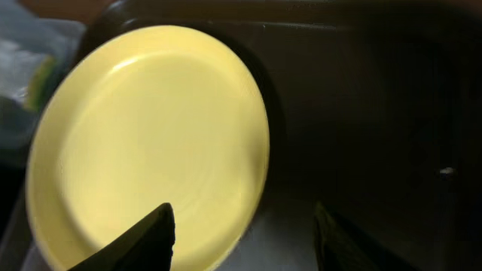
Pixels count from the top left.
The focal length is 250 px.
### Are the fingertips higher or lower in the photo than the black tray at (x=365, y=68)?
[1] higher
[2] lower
2

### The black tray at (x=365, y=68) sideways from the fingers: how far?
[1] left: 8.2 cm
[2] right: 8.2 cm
2

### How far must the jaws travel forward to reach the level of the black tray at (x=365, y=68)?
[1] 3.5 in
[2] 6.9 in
1

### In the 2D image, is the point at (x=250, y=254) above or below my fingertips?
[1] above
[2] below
2

